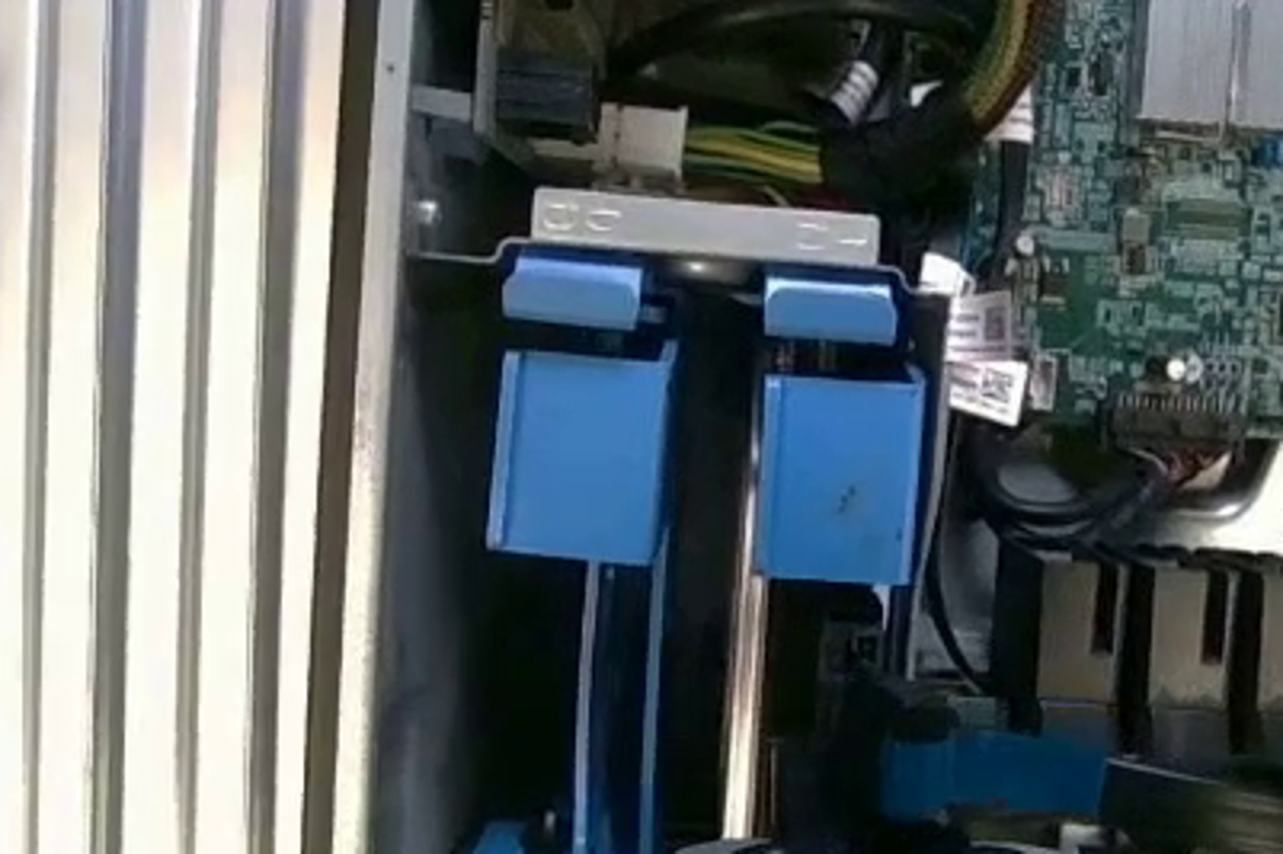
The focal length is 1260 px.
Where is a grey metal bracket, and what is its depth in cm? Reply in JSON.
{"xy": [702, 219], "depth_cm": 16.1}
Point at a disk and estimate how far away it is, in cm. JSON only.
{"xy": [737, 692], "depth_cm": 17.2}
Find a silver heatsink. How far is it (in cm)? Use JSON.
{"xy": [1236, 30], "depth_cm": 29.0}
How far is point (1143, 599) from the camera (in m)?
0.231
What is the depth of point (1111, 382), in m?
0.303
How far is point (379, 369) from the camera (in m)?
0.148
